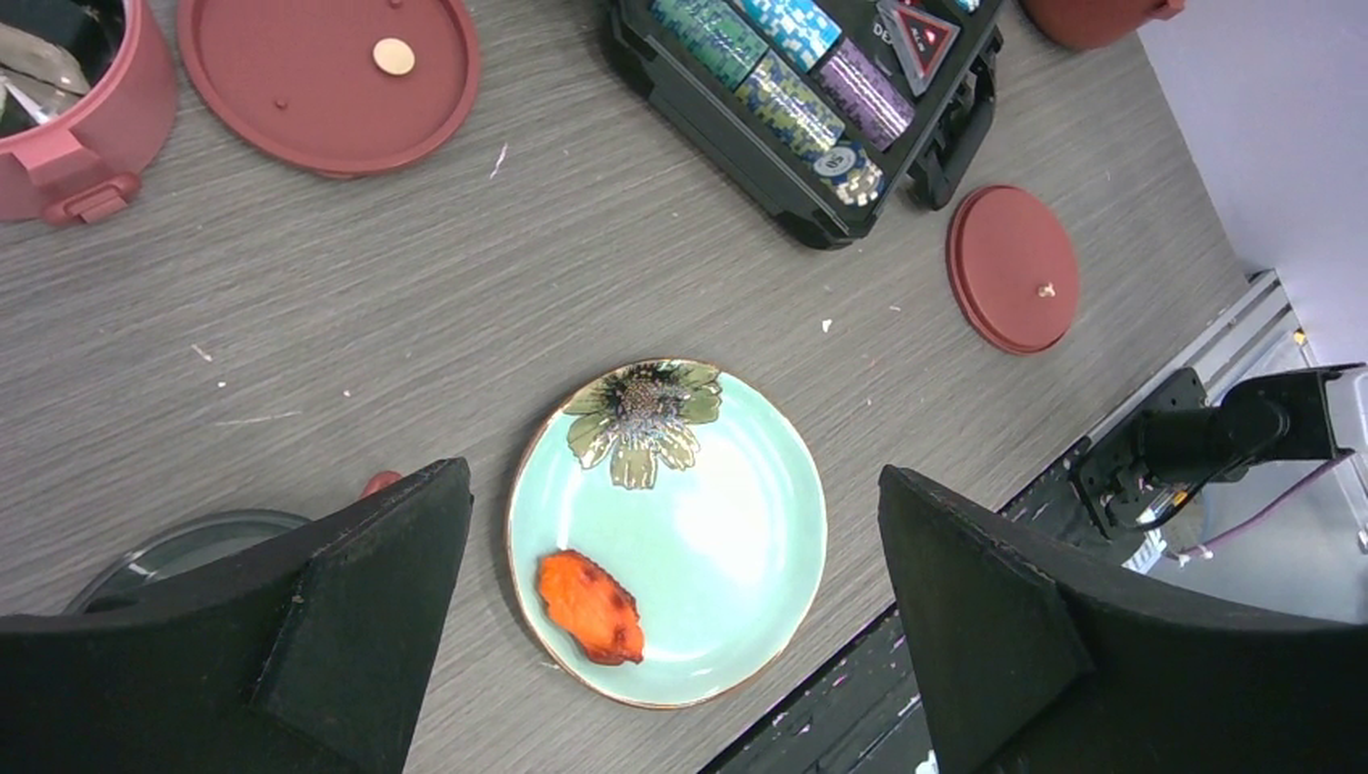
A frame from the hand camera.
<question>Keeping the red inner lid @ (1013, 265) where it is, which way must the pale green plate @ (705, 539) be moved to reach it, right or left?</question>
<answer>Right.</answer>
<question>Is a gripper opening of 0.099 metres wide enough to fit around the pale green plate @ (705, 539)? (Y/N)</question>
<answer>N.</answer>
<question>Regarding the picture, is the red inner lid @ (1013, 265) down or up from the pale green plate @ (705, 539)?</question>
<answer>Up.</answer>
